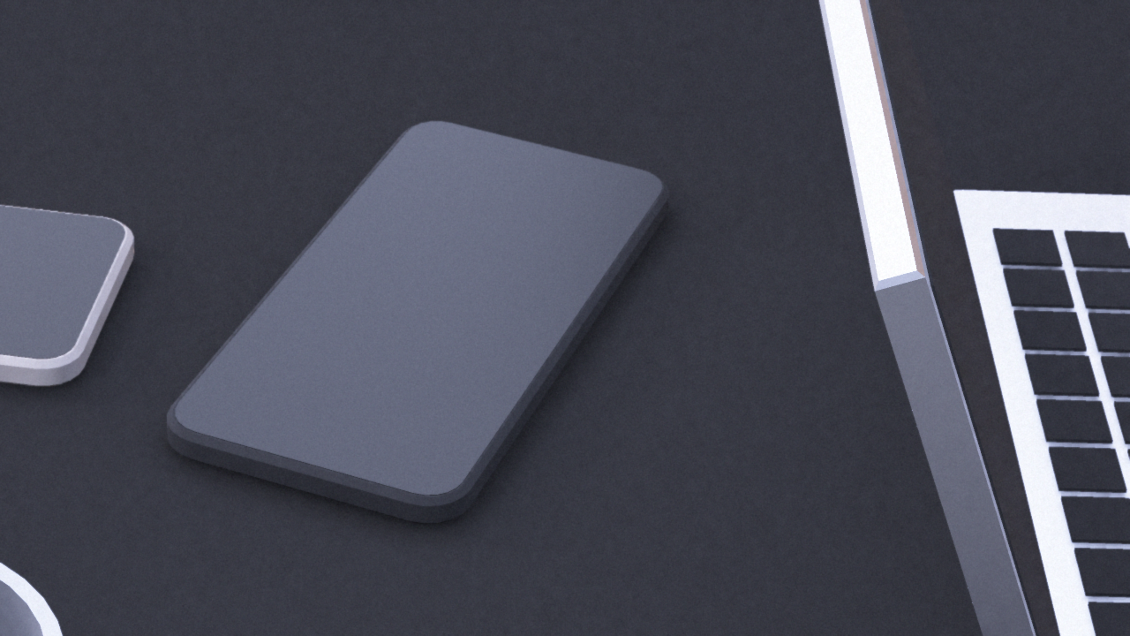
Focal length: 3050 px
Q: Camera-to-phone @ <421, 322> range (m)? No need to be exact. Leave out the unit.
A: 0.76
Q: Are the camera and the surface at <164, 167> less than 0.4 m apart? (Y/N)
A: N
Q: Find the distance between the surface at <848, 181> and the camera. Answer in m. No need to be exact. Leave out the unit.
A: 0.84
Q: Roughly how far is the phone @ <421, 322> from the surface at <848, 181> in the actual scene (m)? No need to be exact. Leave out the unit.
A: 0.15
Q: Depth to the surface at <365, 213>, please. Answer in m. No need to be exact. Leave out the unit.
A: 0.80
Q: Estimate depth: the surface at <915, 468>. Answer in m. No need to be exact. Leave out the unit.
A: 0.73
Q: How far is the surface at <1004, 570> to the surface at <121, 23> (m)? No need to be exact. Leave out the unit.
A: 0.46
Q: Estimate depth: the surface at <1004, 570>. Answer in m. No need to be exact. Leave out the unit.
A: 0.50
